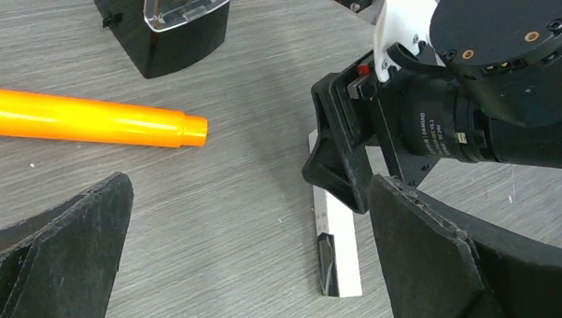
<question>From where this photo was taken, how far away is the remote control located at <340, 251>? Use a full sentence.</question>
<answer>The camera depth at the remote control located at <340, 251> is 352 mm.</answer>
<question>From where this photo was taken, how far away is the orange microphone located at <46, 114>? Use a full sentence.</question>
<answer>The camera depth at the orange microphone located at <46, 114> is 290 mm.</answer>
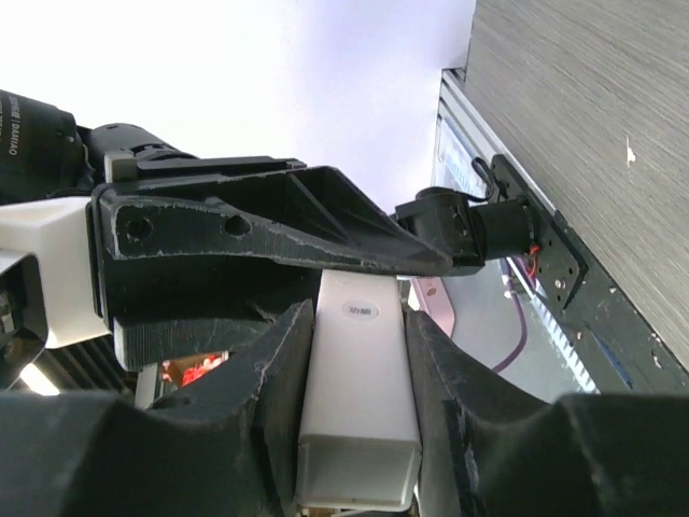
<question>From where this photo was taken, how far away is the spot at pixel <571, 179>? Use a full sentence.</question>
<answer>The camera depth at the spot at pixel <571, 179> is 425 mm.</answer>
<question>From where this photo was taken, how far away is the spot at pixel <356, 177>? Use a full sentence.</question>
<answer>The camera depth at the spot at pixel <356, 177> is 812 mm.</answer>
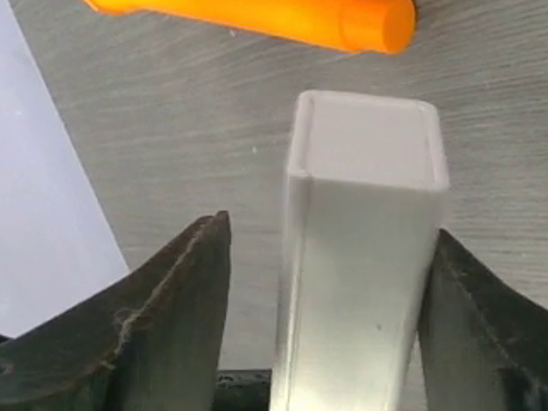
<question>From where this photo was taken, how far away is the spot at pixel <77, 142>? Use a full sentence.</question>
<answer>The camera depth at the spot at pixel <77, 142> is 653 mm.</answer>
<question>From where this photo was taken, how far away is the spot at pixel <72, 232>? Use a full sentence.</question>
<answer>The camera depth at the spot at pixel <72, 232> is 739 mm.</answer>
